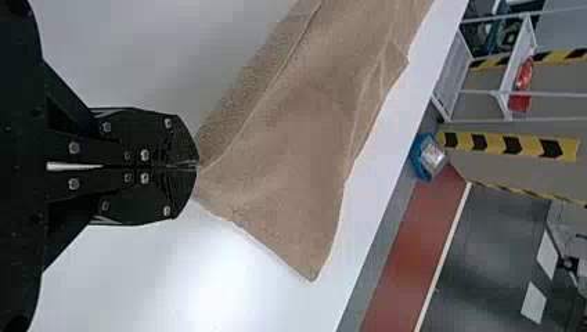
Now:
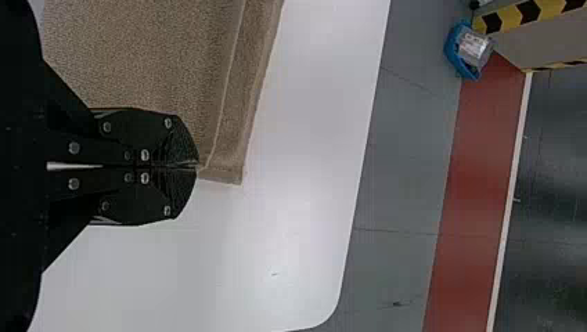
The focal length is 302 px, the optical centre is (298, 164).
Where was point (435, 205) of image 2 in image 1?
[369, 286]
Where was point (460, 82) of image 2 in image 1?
[415, 180]
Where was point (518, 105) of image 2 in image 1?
[456, 208]
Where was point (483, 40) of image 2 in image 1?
[441, 153]
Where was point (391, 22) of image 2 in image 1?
hidden
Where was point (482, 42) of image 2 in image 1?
[440, 154]
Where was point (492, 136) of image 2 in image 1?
[430, 231]
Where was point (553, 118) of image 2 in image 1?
[479, 223]
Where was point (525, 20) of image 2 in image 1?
[475, 148]
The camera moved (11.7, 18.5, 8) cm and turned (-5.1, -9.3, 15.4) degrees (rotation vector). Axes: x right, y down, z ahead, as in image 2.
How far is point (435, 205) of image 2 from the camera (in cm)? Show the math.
Match in image 1: (369, 286)
Lens distortion: small
Corrected for the turn = (369, 286) rotated by (5.1, 9.3, -15.4) degrees = (448, 232)
Parallax in y = 232 - 205 = 27 px
Pixels from centre = 232 - 164 = 68 px
Depth = (focal length × move down - pixels from centre × move ahead) / parallax = (302 × 18.5 - 68 × 8) / 27 = (5587 - 544) / 27 = 5043 / 27 = 186.8 cm
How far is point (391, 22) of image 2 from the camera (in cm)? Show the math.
Match in image 1: hidden, so can't triangulate
Depth by eye ≈ 154.3 cm
